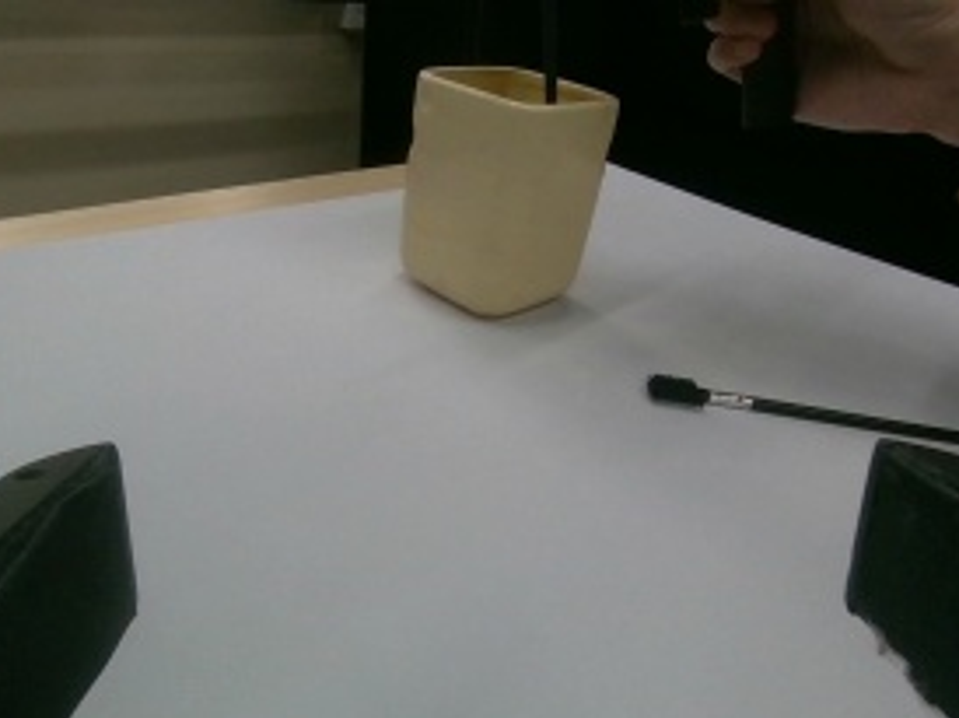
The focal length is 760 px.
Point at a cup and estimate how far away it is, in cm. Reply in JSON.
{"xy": [509, 155], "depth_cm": 35.2}
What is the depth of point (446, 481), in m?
0.287
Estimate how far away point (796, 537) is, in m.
0.284
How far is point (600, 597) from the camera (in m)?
0.246
